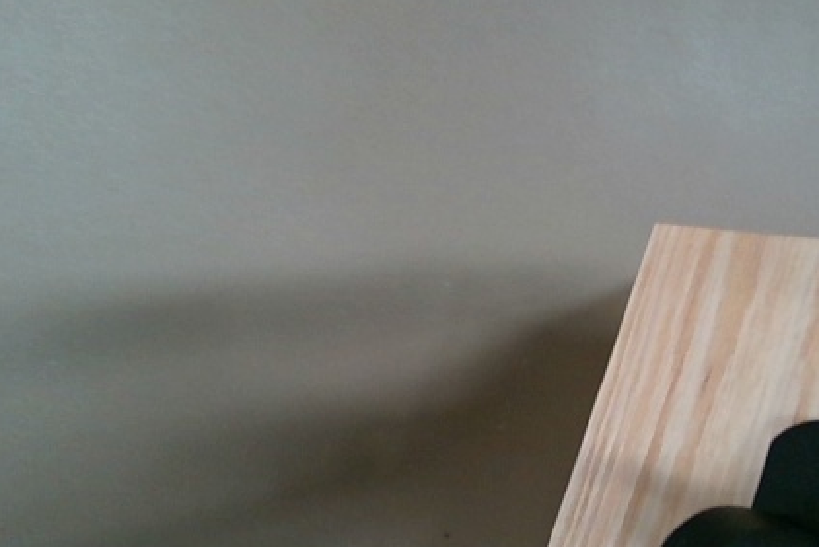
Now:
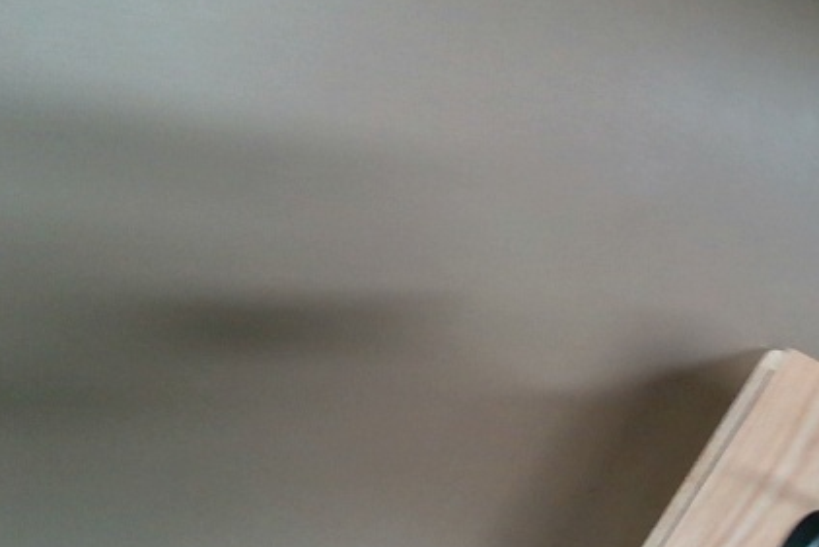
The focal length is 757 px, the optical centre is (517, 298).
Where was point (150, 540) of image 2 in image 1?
out of view
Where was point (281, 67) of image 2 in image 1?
out of view
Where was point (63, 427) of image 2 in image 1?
out of view
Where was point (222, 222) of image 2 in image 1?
out of view
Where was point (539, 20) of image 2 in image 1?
out of view
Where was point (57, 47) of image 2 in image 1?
out of view
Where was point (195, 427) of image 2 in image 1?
out of view
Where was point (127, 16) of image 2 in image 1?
out of view
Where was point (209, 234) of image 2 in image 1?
out of view
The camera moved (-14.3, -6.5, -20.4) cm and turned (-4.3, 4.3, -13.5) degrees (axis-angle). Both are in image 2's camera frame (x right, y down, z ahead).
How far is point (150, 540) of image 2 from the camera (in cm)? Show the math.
Match in image 1: out of view, so can't triangulate
Depth by eye ≈ 44.4 cm
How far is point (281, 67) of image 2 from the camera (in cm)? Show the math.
Match in image 1: out of view, so can't triangulate
Depth by eye ≈ 39.1 cm
